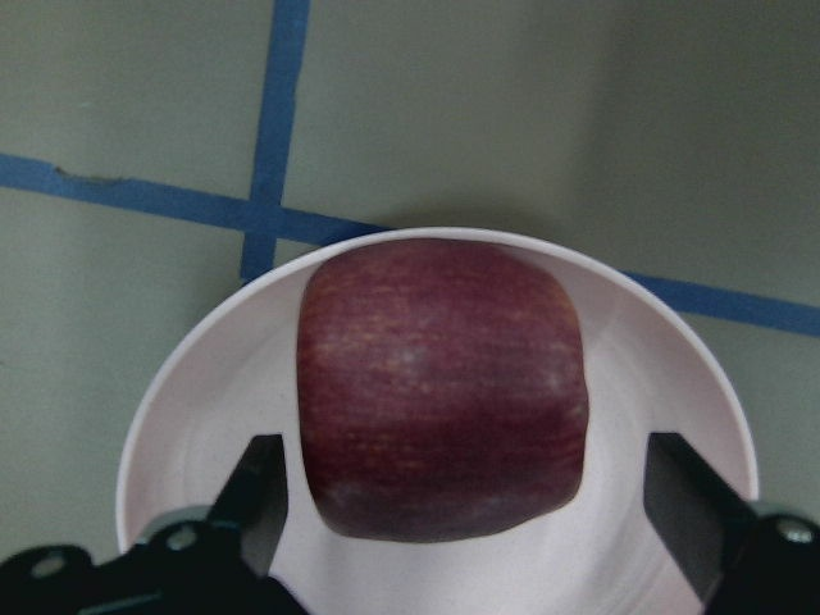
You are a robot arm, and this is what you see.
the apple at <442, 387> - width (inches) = 2.4
